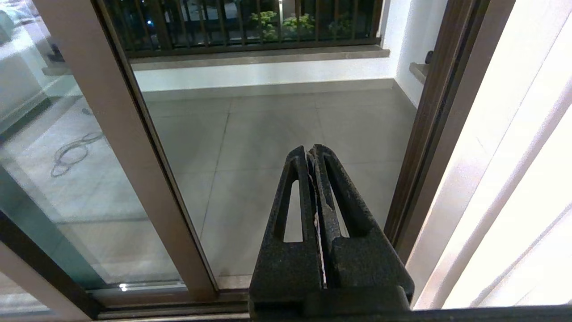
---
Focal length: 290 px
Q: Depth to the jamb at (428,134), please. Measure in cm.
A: The camera is 45.6 centimeters from the jamb at (428,134).
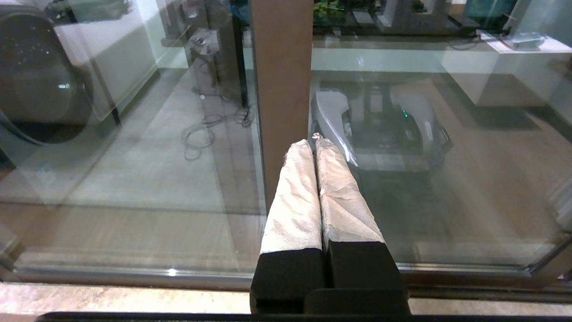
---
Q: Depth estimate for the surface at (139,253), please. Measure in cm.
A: Somewhere near 90.7 centimeters.
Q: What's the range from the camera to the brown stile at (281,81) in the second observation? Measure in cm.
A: The brown stile at (281,81) in the second observation sits about 45.2 centimeters away.
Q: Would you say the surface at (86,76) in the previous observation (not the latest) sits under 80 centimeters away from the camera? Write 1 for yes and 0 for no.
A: 1
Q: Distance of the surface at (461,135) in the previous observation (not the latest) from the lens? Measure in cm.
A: The depth is 38.6 centimeters.
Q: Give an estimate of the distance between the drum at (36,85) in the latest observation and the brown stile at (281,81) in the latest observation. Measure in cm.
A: Best guess: 43.7 centimeters.
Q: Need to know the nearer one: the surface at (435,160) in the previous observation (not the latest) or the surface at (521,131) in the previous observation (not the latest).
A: The surface at (521,131) in the previous observation (not the latest) is closer.
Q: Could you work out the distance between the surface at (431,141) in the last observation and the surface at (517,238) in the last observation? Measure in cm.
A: Best guess: 52.2 centimeters.
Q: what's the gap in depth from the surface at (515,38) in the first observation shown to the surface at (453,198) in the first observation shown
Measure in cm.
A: Close to 12.2 centimeters.
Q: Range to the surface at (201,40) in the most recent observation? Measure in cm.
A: It's roughly 43.8 centimeters from the lens.
